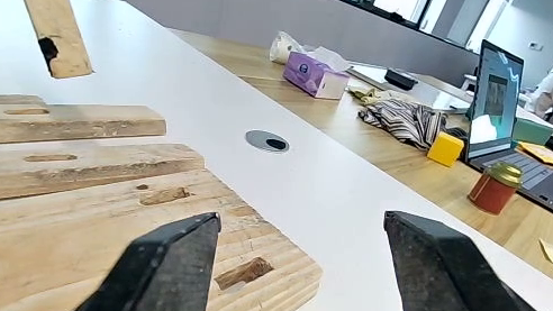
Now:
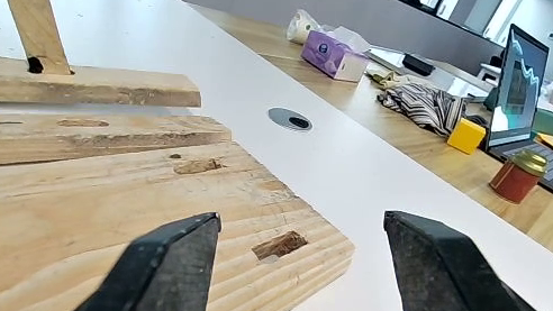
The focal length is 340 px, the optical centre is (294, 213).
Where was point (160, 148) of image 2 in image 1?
[128, 179]
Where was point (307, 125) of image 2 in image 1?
[284, 146]
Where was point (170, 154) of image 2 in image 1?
[137, 185]
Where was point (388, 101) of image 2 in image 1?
[368, 117]
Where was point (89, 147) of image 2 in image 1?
[56, 181]
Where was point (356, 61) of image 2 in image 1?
[337, 79]
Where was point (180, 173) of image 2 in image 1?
[146, 204]
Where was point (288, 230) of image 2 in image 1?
[254, 257]
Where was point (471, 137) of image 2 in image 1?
[450, 150]
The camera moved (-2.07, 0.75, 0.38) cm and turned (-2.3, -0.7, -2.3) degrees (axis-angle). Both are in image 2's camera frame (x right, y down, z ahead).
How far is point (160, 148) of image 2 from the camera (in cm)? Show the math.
In image 1: (128, 179)
Lens distortion: small
Corrected for the turn = (128, 179) rotated by (2.3, 0.7, 2.3) degrees = (134, 159)
Parallax in x = 134 − 160 = -26 px
Pixels from centre = 134 − 294 = -160 px
Depth = (focal length × move right − pixels from centre × move ahead) / parallax = (340 × (-2.07) − (-160) × 0.38) / (-26) = (-703.8 − (-60.8)) / (-26) = -643 / (-26) = 24.7 cm
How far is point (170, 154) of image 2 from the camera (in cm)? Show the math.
In image 1: (137, 185)
Lens distortion: small
Corrected for the turn = (137, 185) rotated by (2.3, 0.7, 2.3) degrees = (143, 165)
Parallax in x = 143 − 170 = -27 px
Pixels from centre = 143 − 294 = -151 px
Depth = (focal length × move right − pixels from centre × move ahead) / parallax = (340 × (-2.07) − (-151) × 0.38) / (-27) = (-703.8 − (-57.38)) / (-27) = -646.42 / (-27) = 23.9 cm
